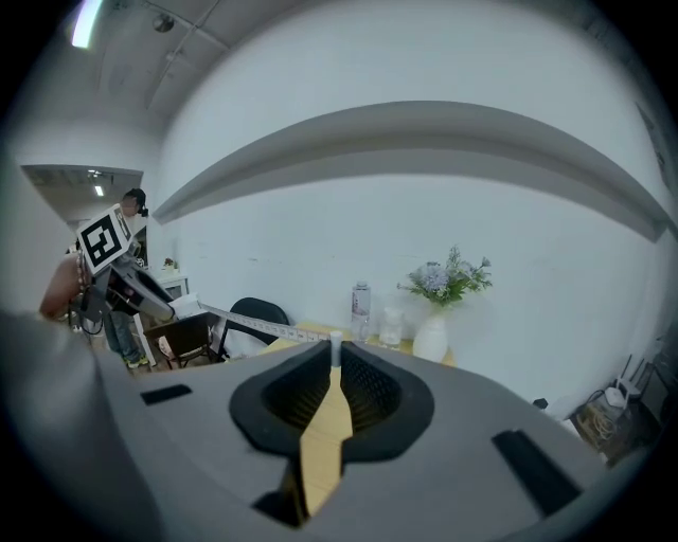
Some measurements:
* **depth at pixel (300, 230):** 25 inches
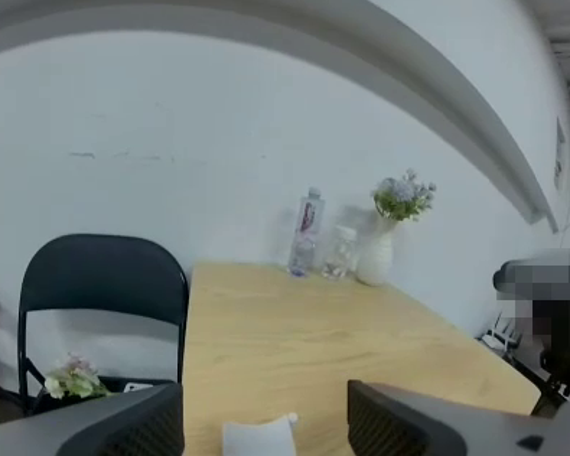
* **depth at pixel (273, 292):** 17 inches
